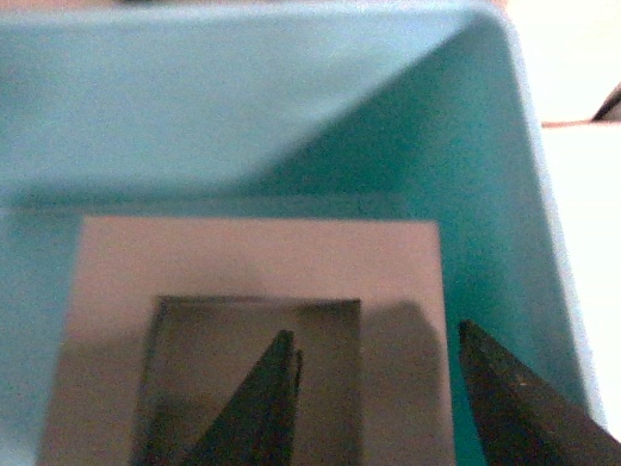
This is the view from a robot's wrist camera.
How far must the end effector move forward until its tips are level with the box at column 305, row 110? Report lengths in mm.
74

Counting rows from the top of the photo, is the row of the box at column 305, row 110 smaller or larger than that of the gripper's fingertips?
smaller

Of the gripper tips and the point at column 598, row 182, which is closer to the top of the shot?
the point at column 598, row 182

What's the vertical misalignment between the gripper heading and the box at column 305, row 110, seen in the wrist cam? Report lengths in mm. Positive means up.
27

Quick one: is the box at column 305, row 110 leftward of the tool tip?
yes

